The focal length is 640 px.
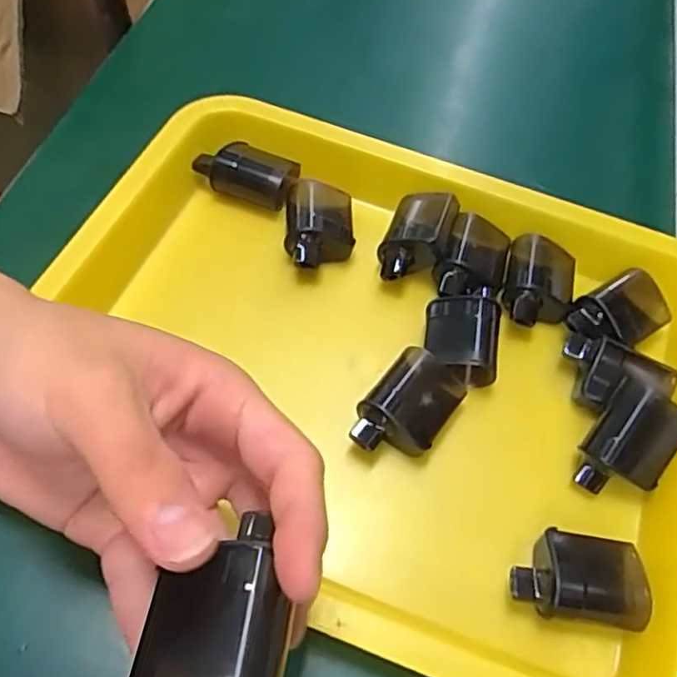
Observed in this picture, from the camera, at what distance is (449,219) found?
376 millimetres

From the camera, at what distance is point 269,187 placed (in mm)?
375

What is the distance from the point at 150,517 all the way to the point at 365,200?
27.7cm

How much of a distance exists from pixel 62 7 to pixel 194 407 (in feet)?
1.390

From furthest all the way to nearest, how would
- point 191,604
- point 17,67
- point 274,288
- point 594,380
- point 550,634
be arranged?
point 17,67, point 274,288, point 594,380, point 550,634, point 191,604

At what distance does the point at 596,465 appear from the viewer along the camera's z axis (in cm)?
29.5

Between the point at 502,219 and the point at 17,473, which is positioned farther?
the point at 502,219

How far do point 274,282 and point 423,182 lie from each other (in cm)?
10.5

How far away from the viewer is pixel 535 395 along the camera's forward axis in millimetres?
331

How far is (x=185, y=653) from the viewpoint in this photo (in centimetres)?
17.4

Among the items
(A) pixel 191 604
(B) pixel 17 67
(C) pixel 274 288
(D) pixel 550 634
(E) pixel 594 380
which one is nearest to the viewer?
(A) pixel 191 604

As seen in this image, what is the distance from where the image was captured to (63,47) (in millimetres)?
515

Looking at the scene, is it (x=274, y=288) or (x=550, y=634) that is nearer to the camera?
(x=550, y=634)

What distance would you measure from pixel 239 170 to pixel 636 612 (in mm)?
300

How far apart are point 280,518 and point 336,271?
21.1cm

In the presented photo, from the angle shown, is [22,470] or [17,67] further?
[17,67]

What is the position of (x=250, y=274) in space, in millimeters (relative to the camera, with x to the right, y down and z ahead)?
(-49, -36, 366)

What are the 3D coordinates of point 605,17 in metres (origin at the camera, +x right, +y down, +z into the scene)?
(0.223, -0.267, 0.543)

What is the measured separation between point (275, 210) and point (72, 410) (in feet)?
0.752

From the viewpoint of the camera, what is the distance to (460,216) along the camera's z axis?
1.223 ft

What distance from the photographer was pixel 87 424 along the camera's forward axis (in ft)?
0.565

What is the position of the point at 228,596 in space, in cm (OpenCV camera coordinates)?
(-3.0, 7.1, 17.5)

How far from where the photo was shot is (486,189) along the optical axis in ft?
1.215
